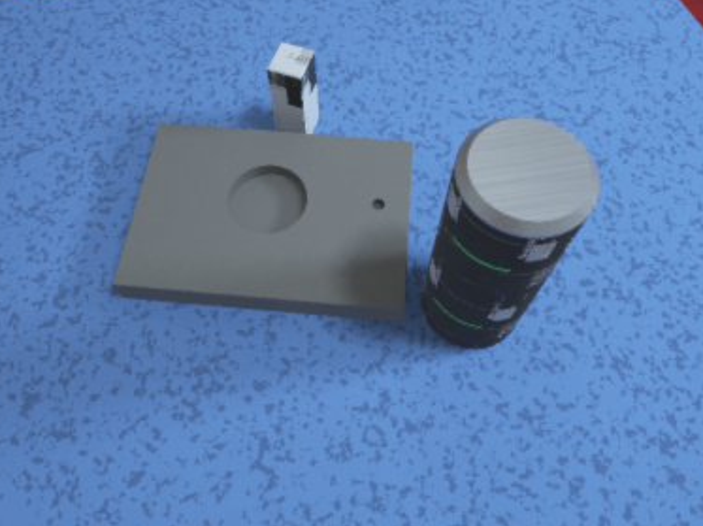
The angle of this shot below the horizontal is 65 degrees.
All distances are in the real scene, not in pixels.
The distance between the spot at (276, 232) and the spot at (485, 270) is 0.135 m.
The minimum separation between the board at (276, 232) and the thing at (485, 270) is 0.009 m.
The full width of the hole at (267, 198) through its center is 0.045 m.
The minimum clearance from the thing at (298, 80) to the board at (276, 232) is 0.005 m.
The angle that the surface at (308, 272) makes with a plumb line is 90 degrees.
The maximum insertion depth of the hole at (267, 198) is 0.010 m.
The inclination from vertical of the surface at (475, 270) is 0 degrees.
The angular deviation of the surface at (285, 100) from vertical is 0 degrees.
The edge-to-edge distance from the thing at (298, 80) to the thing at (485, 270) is 0.114 m.
